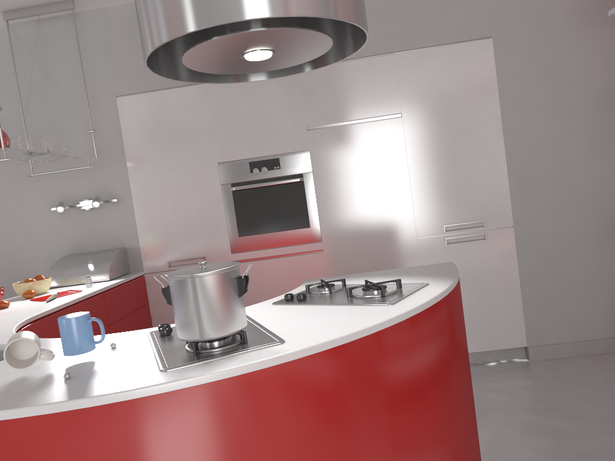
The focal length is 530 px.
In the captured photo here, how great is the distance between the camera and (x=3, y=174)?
140 inches

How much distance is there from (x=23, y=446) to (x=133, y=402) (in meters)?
0.24

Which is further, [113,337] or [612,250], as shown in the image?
[612,250]

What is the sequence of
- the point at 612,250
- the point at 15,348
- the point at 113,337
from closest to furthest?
the point at 15,348 → the point at 113,337 → the point at 612,250

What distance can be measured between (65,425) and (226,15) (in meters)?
0.96

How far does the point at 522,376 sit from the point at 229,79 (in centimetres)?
244

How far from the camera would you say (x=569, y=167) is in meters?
3.27

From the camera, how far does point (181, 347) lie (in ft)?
4.51

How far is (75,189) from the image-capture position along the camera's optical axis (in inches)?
139

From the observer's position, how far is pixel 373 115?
3.34 metres

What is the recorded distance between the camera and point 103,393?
1.11m

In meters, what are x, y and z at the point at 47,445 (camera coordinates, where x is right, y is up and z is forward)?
(-0.53, -0.44, 1.09)

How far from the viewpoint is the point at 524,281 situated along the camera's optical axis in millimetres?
3349

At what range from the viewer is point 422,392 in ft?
4.88

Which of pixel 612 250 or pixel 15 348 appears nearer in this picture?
pixel 15 348

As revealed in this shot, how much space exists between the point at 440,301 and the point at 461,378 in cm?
31

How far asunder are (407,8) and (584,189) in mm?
1557

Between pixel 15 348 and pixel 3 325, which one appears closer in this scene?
pixel 15 348

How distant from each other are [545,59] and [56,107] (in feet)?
10.2

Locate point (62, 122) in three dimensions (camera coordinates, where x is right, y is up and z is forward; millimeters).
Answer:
(-1605, 707, 3492)

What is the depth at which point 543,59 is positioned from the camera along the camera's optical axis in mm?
3237

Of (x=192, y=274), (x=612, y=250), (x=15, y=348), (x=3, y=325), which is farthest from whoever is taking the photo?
(x=612, y=250)

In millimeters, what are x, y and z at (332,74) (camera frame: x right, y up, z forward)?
(156, 981, 3339)
